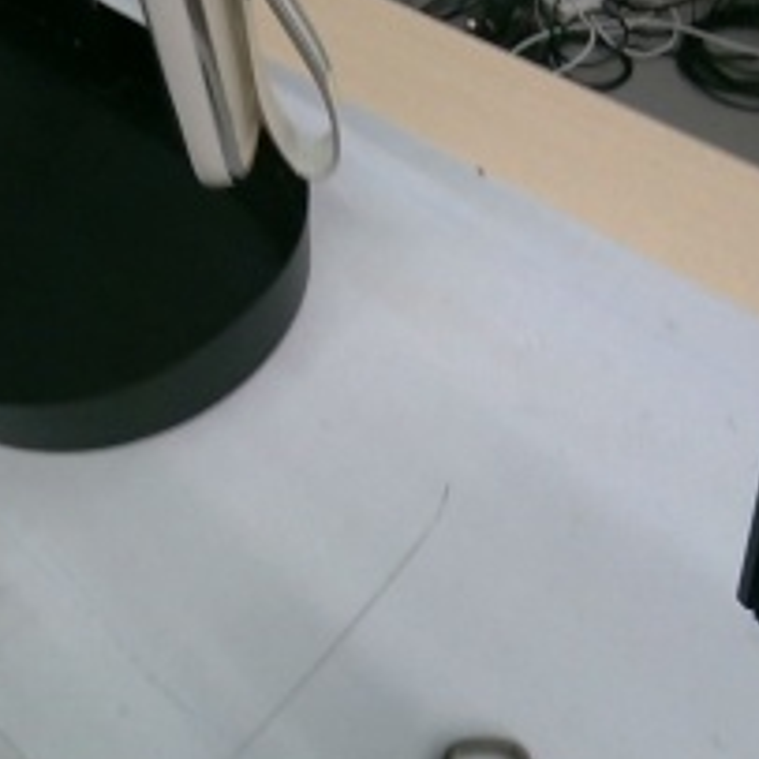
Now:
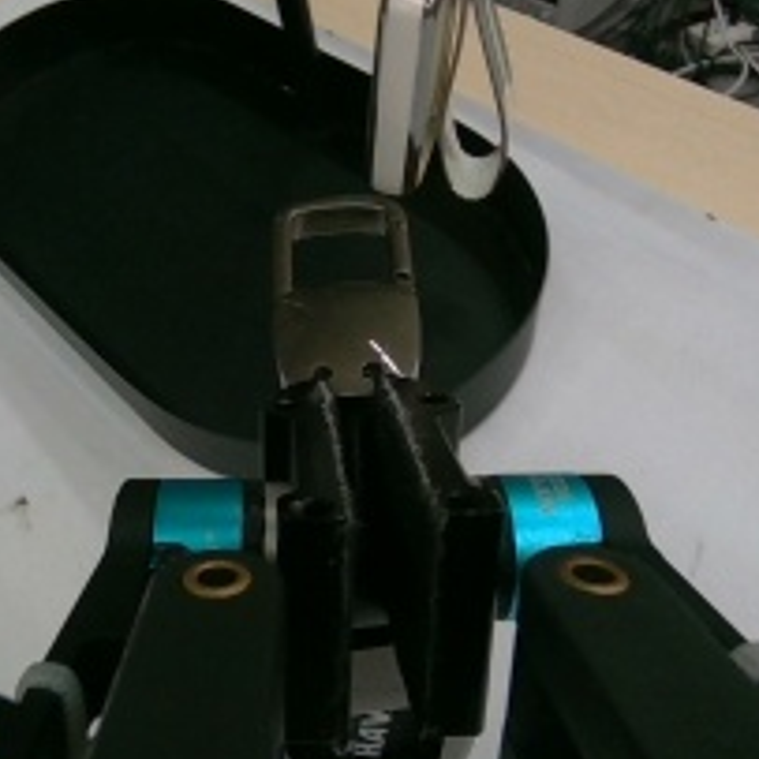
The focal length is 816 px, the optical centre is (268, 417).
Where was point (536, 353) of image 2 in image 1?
[307, 305]
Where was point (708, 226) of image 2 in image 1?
[478, 179]
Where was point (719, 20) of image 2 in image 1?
out of view
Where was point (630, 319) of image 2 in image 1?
[398, 271]
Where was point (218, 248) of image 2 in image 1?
out of view
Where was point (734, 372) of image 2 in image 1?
[491, 320]
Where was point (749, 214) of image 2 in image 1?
[524, 169]
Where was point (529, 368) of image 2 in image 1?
[299, 322]
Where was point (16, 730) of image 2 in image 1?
on the gripper
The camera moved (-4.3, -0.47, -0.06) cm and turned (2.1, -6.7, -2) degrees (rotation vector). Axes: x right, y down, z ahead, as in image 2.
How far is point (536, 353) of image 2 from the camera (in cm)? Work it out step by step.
Match in image 1: (307, 305)
Lens distortion: small
With the camera's turn undone = (307, 305) rotated by (-2.1, 6.7, 2) degrees = (407, 337)
Parallax in x = 407 - 536 = -129 px
Pixels from centre = 407 - 268 = 139 px
Depth = (focal length * move right - pixels from centre * move ahead) / parallax = (816 * (-4.3) - 139 * (-0.06)) / (-129) = (-3508.8 - (-8.34)) / (-129) = -3500.46 / (-129) = 27.1 cm
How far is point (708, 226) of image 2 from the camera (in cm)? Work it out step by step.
Match in image 1: (478, 179)
Lens distortion: small
With the camera's turn undone = (478, 179) rotated by (-2.1, 6.7, 2) degrees = (589, 212)
Parallax in x = 589 - 708 = -119 px
Pixels from centre = 589 - 268 = 321 px
Depth = (focal length * move right - pixels from centre * move ahead) / parallax = (816 * (-4.3) - 321 * (-0.06)) / (-119) = (-3508.8 - (-19.26)) / (-119) = -3489.54 / (-119) = 29.3 cm
